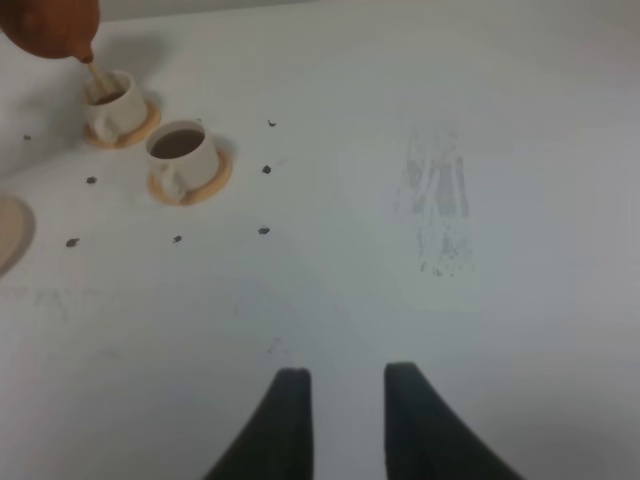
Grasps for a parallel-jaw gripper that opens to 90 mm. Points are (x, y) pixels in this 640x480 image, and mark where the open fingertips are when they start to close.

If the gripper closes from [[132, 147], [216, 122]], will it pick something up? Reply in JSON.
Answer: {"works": false, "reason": "misses"}

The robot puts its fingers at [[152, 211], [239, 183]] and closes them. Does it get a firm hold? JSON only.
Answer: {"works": false, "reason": "slips"}

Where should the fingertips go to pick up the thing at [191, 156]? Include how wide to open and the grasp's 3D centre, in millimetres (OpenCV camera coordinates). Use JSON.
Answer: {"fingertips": [[144, 185], [225, 144]], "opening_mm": 78, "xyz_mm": [-114, -68, 519]}

